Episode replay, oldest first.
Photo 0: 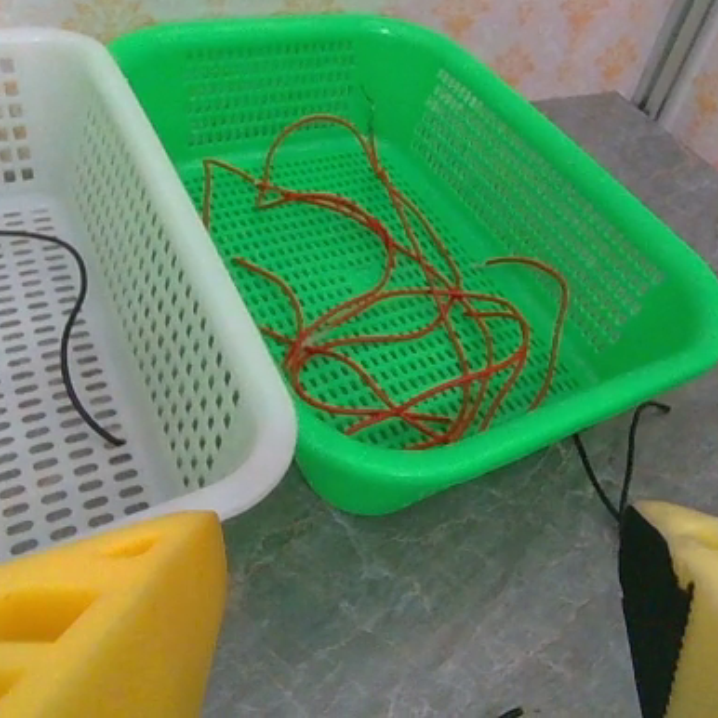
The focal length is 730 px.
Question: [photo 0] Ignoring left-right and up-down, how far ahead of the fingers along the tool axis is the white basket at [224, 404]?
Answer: 17.2 centimetres

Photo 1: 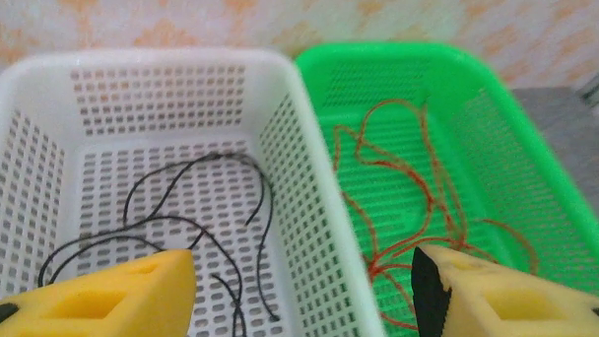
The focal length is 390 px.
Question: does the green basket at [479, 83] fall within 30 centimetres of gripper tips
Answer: nope

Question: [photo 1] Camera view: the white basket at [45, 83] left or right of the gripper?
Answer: left

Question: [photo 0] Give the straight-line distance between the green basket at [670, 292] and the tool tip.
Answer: 35.1 centimetres

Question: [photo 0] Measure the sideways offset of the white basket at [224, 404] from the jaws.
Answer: 7.9 centimetres to the left

